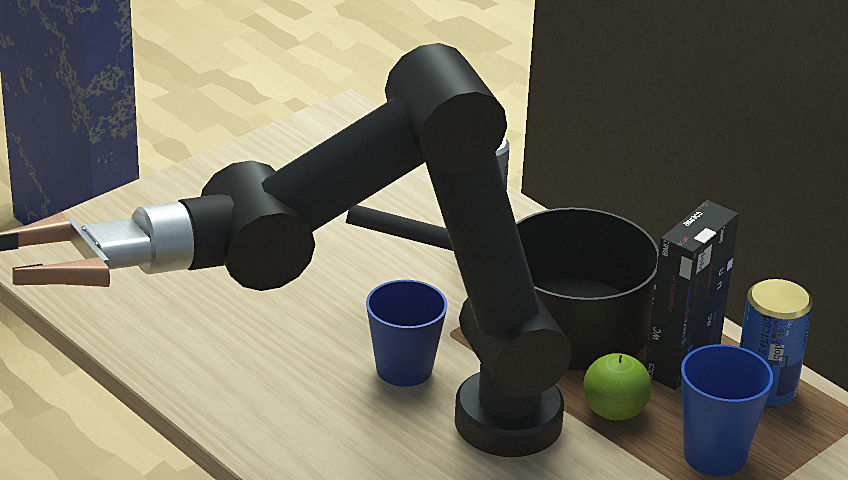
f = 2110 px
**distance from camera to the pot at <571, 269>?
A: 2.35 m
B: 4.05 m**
A

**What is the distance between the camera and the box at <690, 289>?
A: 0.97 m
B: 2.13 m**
B

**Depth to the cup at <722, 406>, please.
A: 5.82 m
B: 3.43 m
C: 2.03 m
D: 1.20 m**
C

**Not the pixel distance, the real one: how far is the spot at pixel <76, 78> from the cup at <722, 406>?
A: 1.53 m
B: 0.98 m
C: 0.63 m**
A

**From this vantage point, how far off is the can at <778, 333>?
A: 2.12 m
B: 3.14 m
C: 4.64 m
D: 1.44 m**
A

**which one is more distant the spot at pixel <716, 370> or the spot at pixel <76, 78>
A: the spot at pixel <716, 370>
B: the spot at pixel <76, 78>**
B

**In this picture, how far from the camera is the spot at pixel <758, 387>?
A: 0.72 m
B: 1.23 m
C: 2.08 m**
C

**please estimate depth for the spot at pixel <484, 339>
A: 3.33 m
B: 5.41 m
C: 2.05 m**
C

